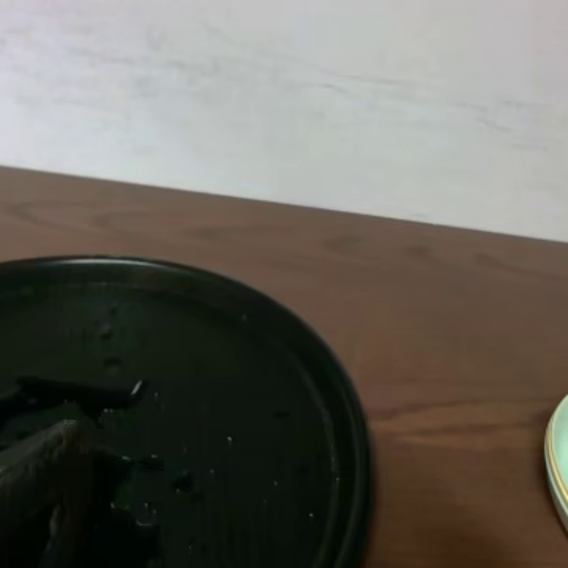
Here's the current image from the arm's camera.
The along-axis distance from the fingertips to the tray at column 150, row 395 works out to 18.7 centimetres.
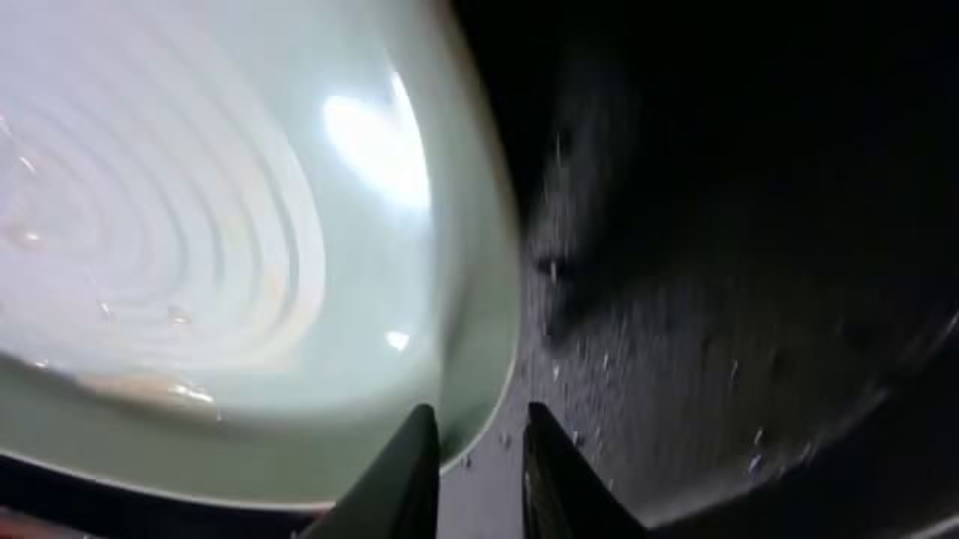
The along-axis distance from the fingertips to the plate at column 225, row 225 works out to 1.7 centimetres.
